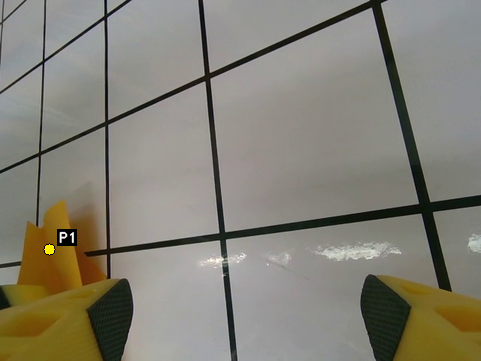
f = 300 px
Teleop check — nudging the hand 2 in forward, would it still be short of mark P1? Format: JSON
{"answer": true}
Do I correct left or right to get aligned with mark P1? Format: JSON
{"answer": "left"}
